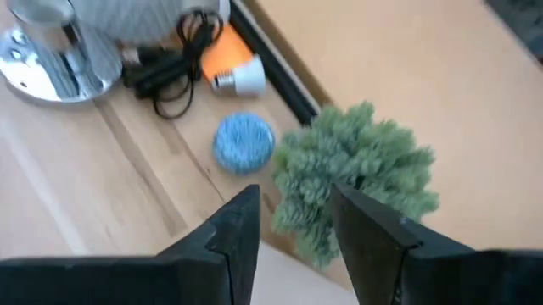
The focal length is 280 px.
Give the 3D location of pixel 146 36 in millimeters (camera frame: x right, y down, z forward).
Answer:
(-138, -128, 304)

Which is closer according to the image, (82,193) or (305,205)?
(305,205)

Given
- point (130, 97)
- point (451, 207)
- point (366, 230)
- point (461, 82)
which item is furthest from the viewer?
point (461, 82)

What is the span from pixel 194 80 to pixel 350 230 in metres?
0.27

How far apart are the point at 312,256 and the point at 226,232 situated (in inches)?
6.78

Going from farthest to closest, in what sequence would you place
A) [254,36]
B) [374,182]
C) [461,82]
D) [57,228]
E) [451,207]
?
[461,82]
[451,207]
[254,36]
[57,228]
[374,182]

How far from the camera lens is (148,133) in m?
0.28

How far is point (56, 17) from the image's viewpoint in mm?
217

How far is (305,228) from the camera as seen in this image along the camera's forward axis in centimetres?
20.8

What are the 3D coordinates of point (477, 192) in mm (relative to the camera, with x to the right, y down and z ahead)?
(340, 69, 447)

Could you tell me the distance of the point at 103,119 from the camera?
272 millimetres

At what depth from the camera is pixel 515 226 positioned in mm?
450

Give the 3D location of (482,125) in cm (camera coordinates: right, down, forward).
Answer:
(41.1, -4.9, 52.7)

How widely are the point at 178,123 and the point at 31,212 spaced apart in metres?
0.15

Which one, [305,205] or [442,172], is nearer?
[305,205]

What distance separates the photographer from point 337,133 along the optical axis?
222 mm

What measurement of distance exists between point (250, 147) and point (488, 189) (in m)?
0.44

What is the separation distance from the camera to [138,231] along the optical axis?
0.25 metres

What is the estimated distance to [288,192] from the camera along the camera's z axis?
7.94 inches

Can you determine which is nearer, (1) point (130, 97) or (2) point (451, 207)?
(1) point (130, 97)

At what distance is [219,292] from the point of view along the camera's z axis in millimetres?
51

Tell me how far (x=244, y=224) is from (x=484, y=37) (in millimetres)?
880

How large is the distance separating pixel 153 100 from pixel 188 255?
272 mm
